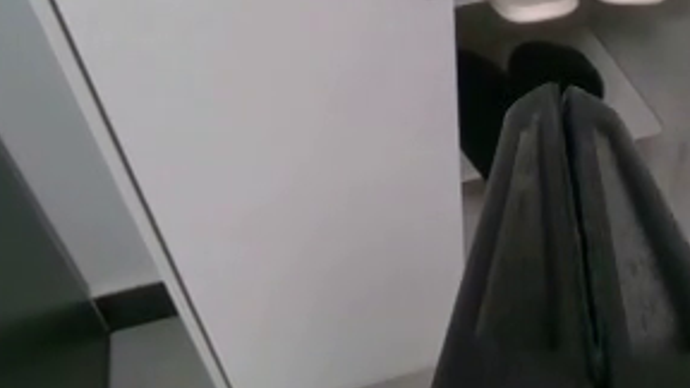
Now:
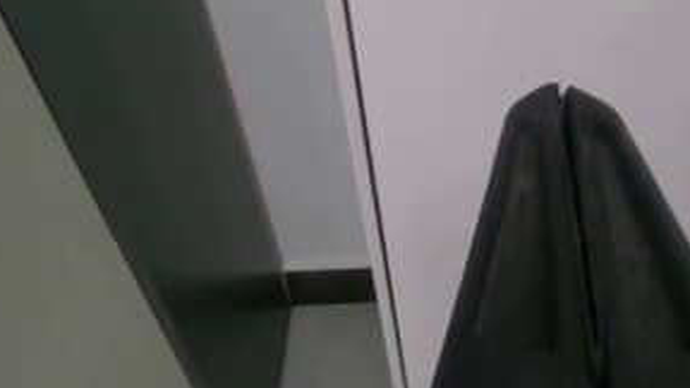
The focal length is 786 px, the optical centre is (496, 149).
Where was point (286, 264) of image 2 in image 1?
[92, 290]
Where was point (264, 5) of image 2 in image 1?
[6, 26]
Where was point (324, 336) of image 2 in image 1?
[146, 356]
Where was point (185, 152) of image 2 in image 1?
out of view
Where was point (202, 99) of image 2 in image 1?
out of view
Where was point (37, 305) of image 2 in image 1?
out of view
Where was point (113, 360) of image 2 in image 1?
out of view
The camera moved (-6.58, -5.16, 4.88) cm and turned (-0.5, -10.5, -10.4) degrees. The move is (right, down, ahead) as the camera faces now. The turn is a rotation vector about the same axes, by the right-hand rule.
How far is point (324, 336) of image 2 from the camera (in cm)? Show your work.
Same point in image 1: (146, 356)
Lens distortion: small
Corrected for the turn = (146, 356) rotated by (0.5, 10.5, 10.4) degrees = (279, 286)
Parallax in y = 286 - 336 = -50 px
Pixels from centre = 286 - 149 = 137 px
Depth = (focal length * move down - pixels from centre * move ahead) / parallax = (786 * (-5.16) - 137 * 4.88) / (-50) = (-4055.76 - 668.56) / (-50) = -4724.32 / (-50) = 94.5 cm
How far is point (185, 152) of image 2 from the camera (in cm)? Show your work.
Same point in image 1: out of view, so can't triangulate
Estimated depth ~ 64.9 cm
